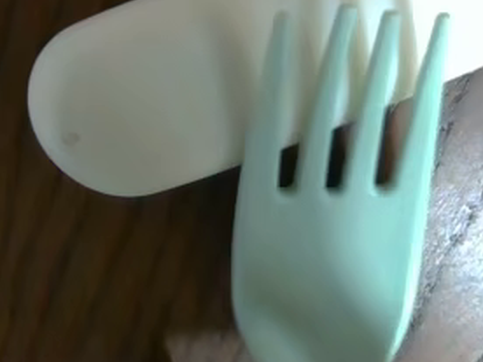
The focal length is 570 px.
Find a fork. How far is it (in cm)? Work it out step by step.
Location: (329, 240)
Edge pixels: (233, 259), (415, 282)
Size in pixels = √((415 − 233)² + (282 − 259)²) = 183 px
Actual size ≈ 2.5 cm
Depth = focal length × actual size ÷ size in pixels = 570 × 2.5 ÷ 183 = 7.8 cm
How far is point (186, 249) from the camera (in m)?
0.082
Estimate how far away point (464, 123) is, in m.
0.073
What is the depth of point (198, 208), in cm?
7.9
